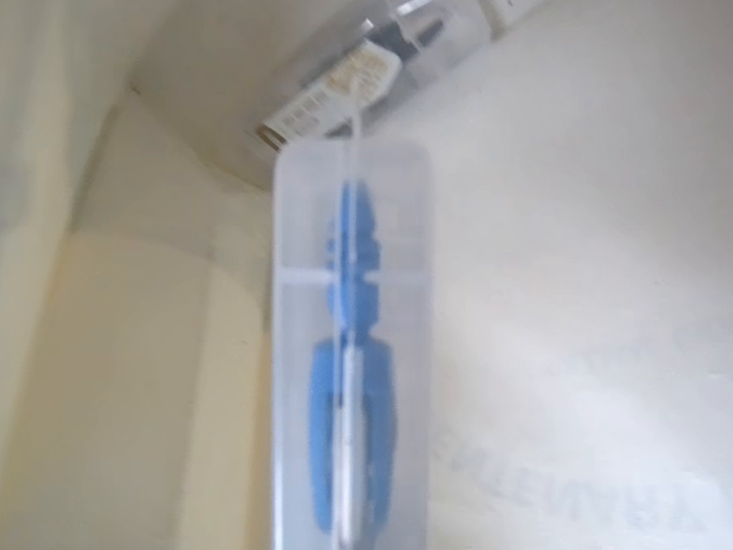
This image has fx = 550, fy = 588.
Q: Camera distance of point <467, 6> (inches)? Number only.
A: 7.7
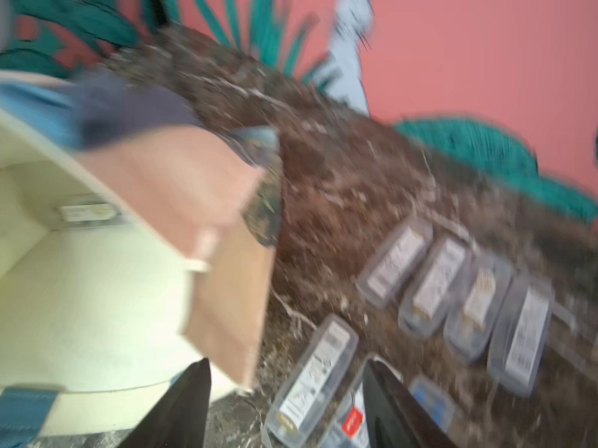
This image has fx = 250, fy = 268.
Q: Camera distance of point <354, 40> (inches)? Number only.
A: 17.2
